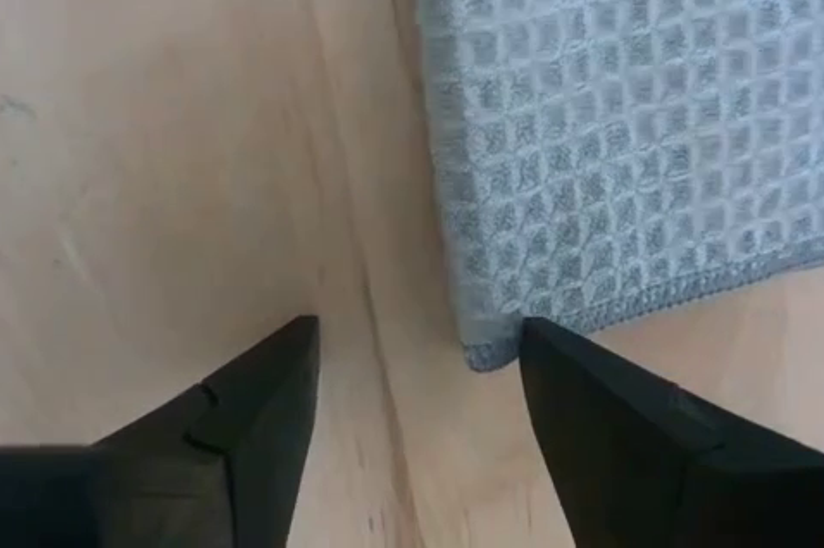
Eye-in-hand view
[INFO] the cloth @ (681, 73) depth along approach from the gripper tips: 0.017 m
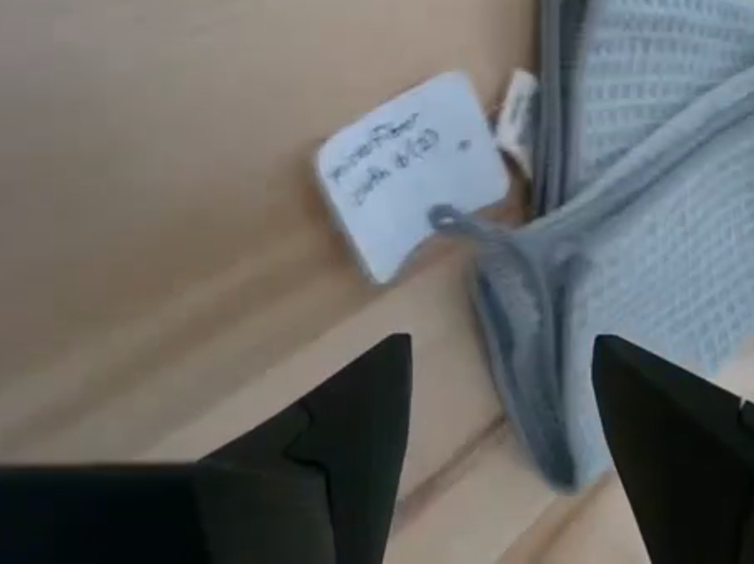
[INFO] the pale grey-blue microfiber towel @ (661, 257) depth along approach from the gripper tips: 0.079 m
